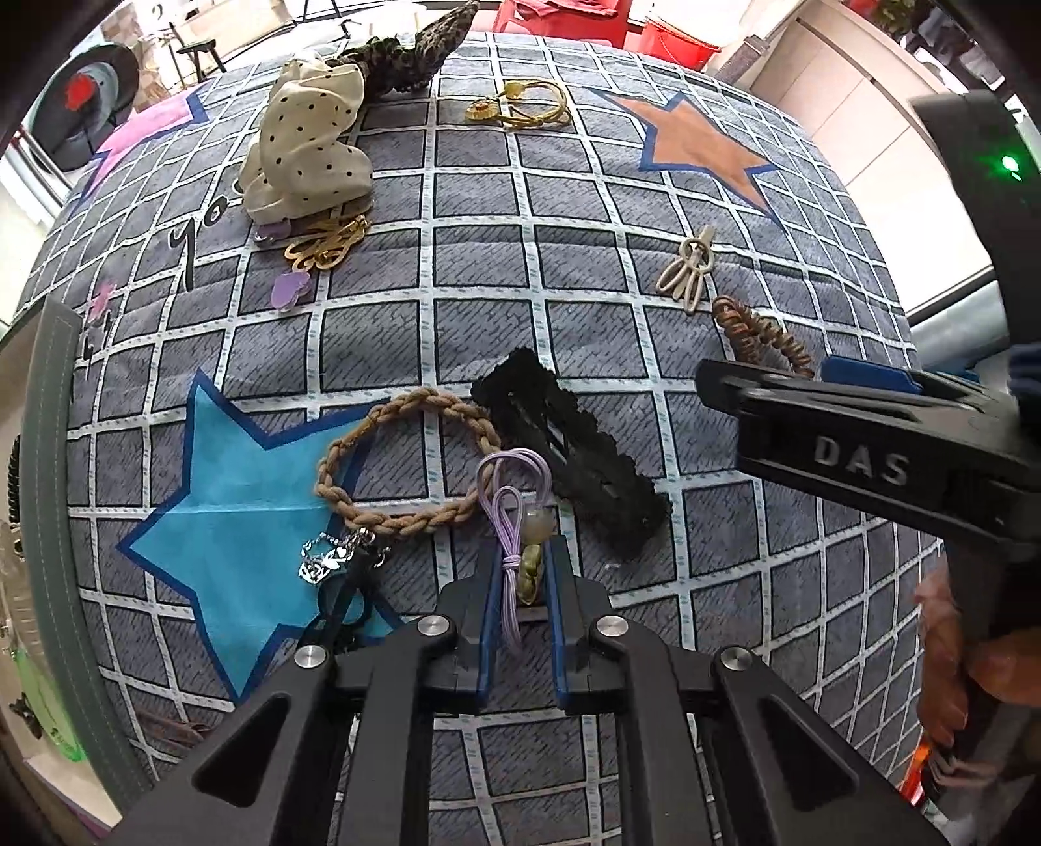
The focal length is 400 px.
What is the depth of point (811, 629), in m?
0.143
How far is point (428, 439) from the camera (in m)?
0.133
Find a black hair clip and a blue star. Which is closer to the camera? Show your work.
Black hair clip: pixel (537, 415), depth ≈ 13.4 cm
Blue star: pixel (226, 541), depth ≈ 11.4 cm
Comparison: 11.4 < 13.4
Closer: blue star
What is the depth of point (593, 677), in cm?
6.5
